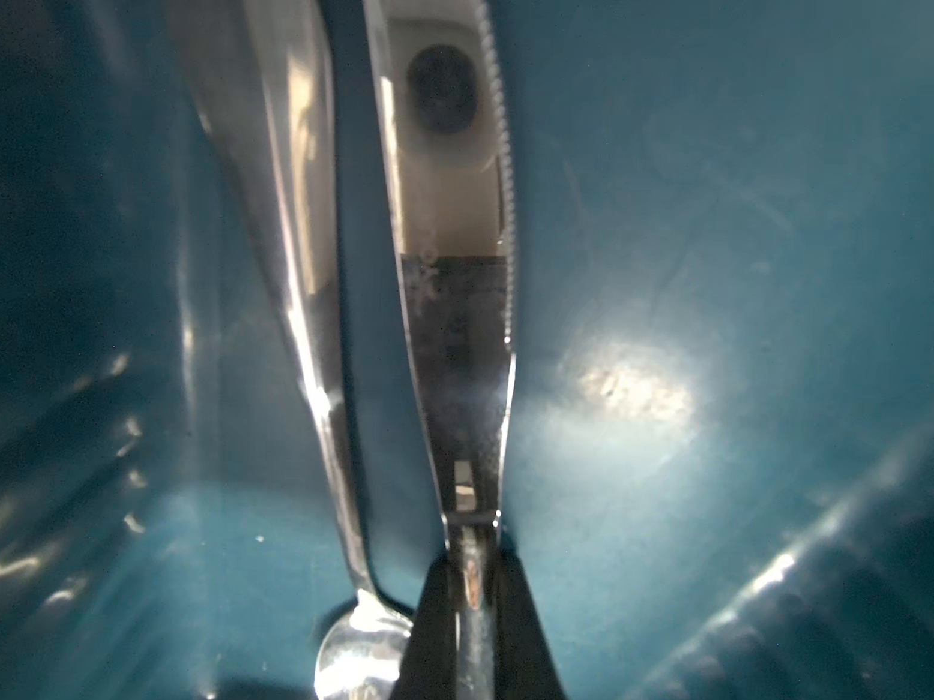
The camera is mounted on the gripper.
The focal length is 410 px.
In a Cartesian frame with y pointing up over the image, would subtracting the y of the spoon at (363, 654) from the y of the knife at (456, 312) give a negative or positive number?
positive

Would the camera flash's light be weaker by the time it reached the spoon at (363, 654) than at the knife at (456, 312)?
yes

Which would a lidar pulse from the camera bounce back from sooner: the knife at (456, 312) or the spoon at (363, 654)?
the knife

